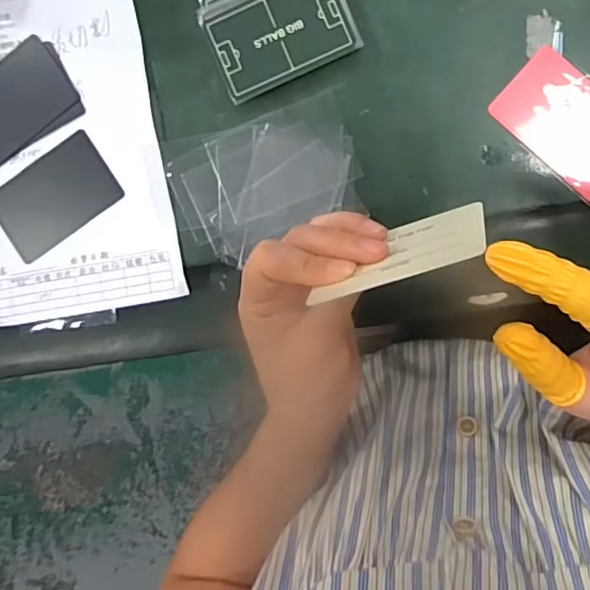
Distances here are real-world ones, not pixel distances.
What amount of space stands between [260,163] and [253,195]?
0.021 metres

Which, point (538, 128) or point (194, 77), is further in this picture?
point (194, 77)

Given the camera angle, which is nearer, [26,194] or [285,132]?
[285,132]

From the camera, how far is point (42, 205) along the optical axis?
384 millimetres

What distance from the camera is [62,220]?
1.250ft

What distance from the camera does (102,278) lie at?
379 mm

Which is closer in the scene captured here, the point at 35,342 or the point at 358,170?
the point at 358,170

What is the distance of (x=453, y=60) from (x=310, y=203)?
126 millimetres

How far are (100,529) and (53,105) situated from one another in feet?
4.199

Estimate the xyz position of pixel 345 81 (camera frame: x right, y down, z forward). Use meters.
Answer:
(0.031, -0.135, 0.304)

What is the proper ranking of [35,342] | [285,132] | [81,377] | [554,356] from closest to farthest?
[554,356]
[285,132]
[35,342]
[81,377]

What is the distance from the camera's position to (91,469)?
142.4 cm

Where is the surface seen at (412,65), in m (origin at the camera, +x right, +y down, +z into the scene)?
(0.071, -0.141, 0.288)

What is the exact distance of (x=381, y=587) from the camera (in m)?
0.275

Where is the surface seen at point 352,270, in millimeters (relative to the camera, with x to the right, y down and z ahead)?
(28, -14, 243)

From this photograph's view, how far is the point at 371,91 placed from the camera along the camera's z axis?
0.299 metres

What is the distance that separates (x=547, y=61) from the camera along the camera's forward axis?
0.869 ft

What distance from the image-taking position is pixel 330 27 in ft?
0.946

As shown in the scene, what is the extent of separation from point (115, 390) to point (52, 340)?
98.3 cm

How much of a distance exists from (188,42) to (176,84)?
28 mm

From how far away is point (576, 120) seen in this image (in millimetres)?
268

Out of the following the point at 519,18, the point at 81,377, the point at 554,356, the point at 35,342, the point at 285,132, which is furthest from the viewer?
the point at 81,377

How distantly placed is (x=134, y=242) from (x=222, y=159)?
81mm
